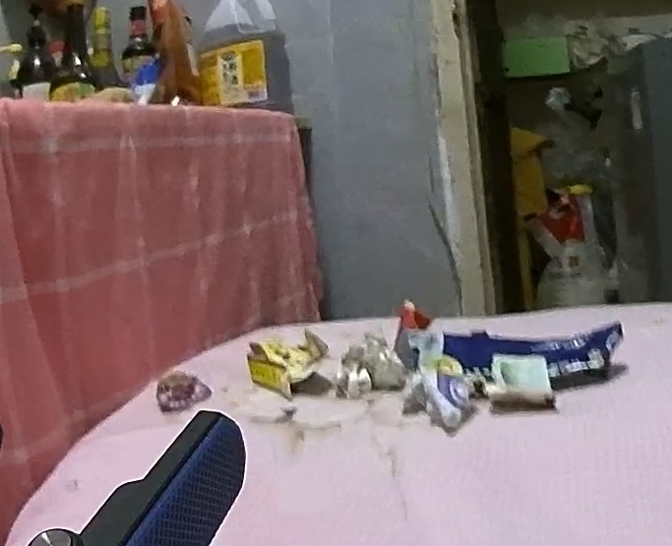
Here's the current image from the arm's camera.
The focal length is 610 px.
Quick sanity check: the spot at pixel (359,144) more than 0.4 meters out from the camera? Yes
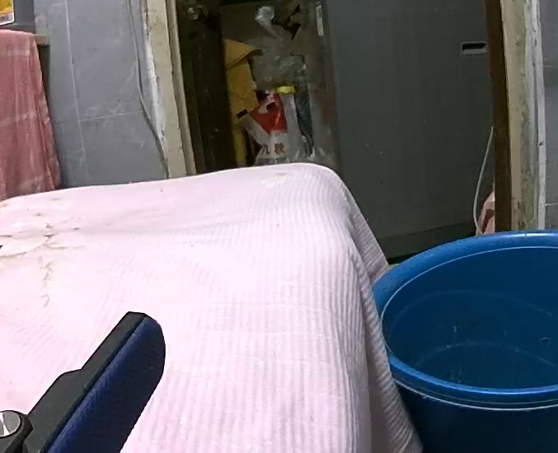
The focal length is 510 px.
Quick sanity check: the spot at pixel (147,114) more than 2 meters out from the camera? No
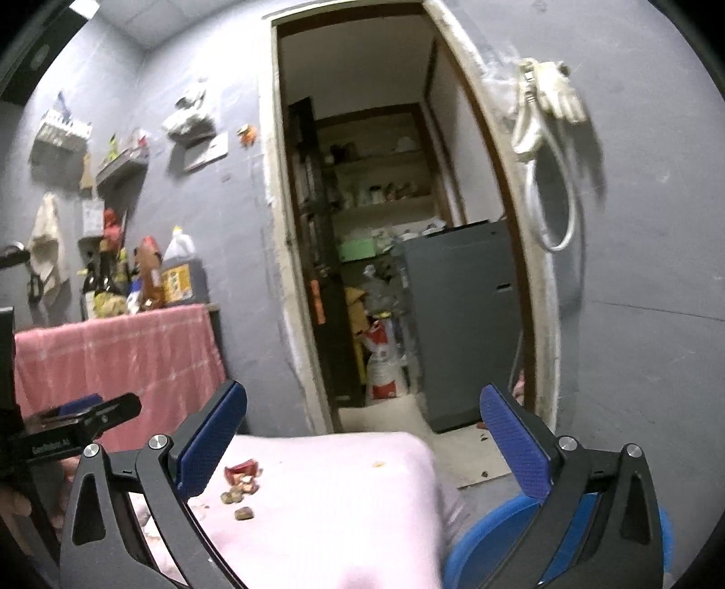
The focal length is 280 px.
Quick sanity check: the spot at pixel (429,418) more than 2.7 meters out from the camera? No
